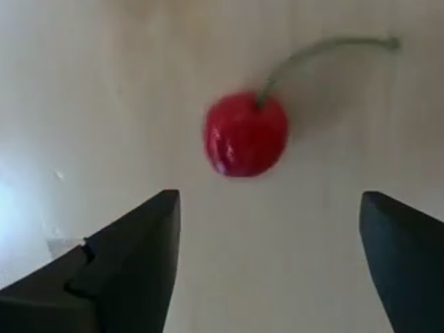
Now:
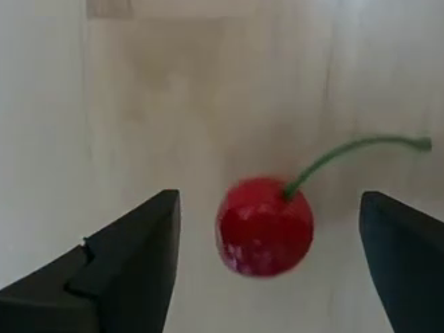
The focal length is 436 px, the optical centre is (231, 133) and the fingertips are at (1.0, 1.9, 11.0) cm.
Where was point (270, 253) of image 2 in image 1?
[250, 156]
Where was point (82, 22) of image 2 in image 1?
out of view
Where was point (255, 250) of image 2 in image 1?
[236, 156]
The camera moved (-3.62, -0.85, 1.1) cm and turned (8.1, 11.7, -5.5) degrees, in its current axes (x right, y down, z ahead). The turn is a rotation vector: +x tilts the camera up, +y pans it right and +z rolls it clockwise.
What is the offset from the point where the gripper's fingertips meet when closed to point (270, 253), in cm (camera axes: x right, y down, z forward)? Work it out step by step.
Match in image 1: (250, 156)
Lens distortion: small
Corrected for the turn = (250, 156) rotated by (-8.1, -11.7, 5.5) degrees = (154, 217)
Disparity in x = 154 − 270 = -116 px
Pixels from centre = 154 − 231 = -77 px
Depth = (focal length × move right − pixels from centre × move ahead) / disparity = (436 × (-3.62) − (-77) × 1.1) / (-116) = (-1578.32 − (-84.7)) / (-116) = -1493.62 / (-116) = 12.9 cm
Right of the camera = (x − centre x) × depth / focal length = (270 − 231) × 12.9 / 436 = 1.2 cm
Down from the camera = (y − centre y) × depth / focal length = (253 − 133) × 12.9 / 436 = 3.6 cm
Offset = (right, down, depth) − fingertips = (1.2, 3.6, 12.9) − (1.0, 1.9, 11.0) = (0.2, 1.7, 1.9) cm
Between the fingers? no
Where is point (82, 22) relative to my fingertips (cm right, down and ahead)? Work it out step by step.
Match in image 1: out of view, so can't triangulate
Estimated depth ≈ 13.8 cm
Right of the camera = (x − centre x) × depth / focal length = (82 − 231) × 13.8 / 436 = -4.7 cm
Down from the camera = (y − centre y) × depth / focal length = (22 − 133) × 13.8 / 436 = -3.5 cm
Offset = (right, down, depth) − fingertips = (-4.7, -3.5, 13.8) − (1.0, 1.9, 11.0) = (-5.7, -5.4, 2.8) cm
Between the fingers? no
